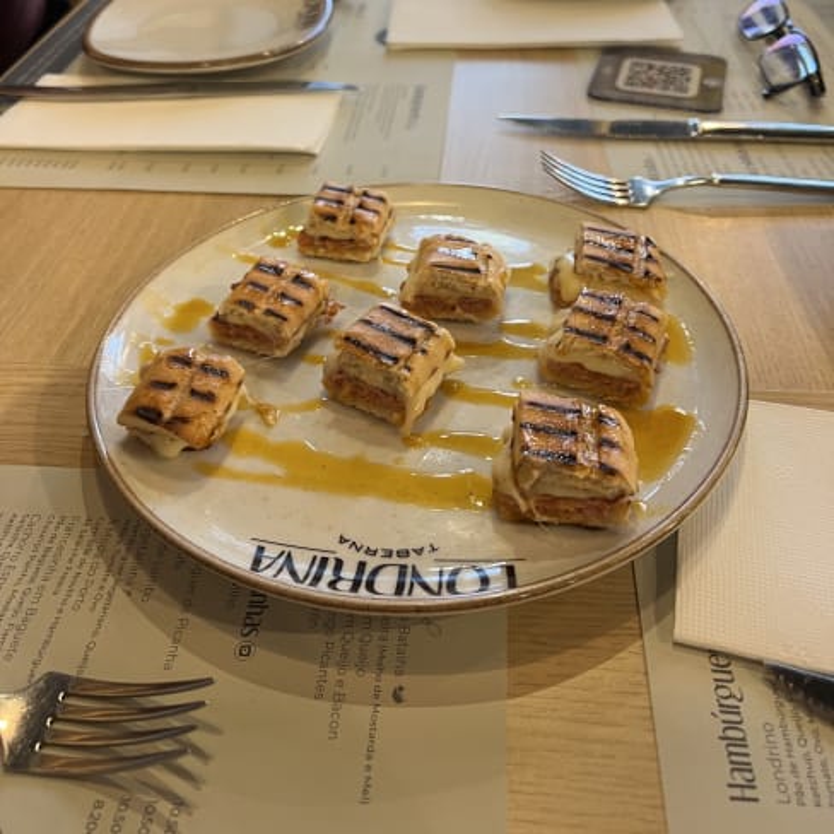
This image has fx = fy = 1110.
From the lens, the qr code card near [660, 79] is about 71 centimeters away.
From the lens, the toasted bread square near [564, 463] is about 40 centimeters away.
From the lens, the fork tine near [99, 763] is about 36 centimeters away.
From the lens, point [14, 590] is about 41 centimeters away.
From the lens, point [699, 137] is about 65 centimeters away.
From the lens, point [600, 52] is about 75 centimeters away.
